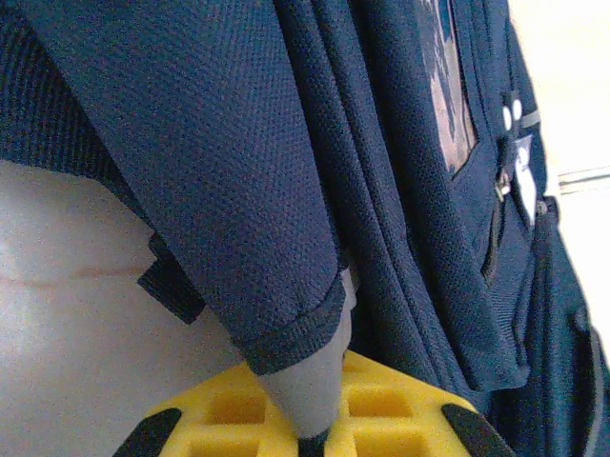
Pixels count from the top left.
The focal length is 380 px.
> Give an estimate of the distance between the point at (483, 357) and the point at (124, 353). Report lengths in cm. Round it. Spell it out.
Twelve centimetres
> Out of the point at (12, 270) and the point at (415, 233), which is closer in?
The point at (12, 270)
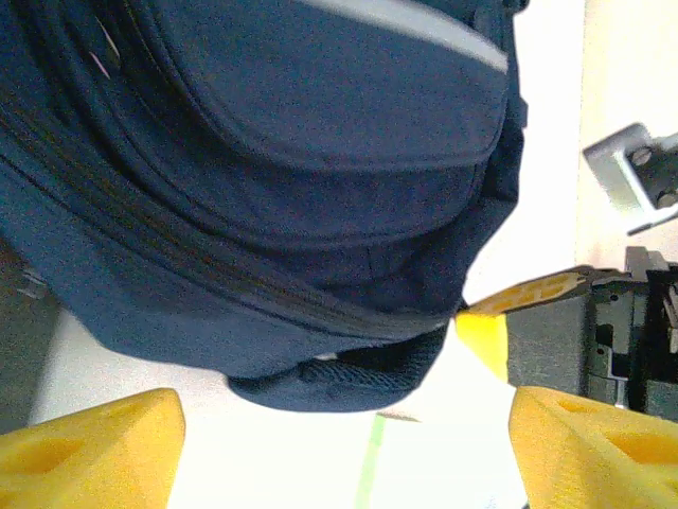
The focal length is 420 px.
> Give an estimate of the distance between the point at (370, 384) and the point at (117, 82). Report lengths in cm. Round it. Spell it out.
Fourteen centimetres
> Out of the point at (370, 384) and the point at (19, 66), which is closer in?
The point at (19, 66)
